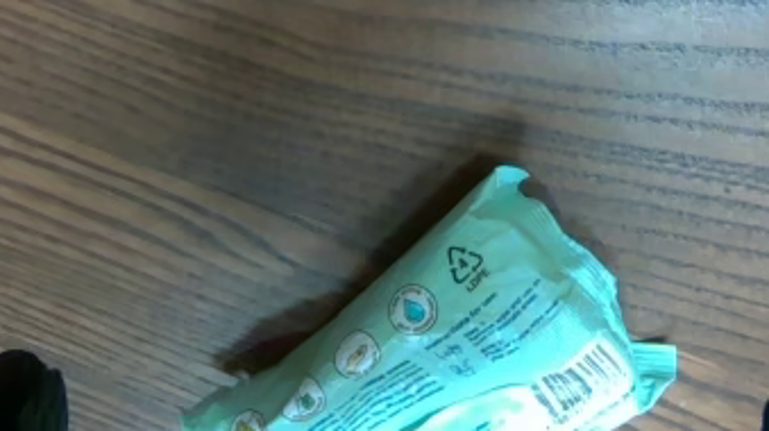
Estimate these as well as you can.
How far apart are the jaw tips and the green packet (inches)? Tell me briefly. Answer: Distance from the fingertips to the green packet: 4.1 inches.
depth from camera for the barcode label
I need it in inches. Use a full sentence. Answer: From the look of it, the barcode label is 7.7 inches from the camera.
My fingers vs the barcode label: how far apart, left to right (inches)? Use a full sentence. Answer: The side-to-side move that centers the gripper on the barcode label is 2.0 inches to the right.
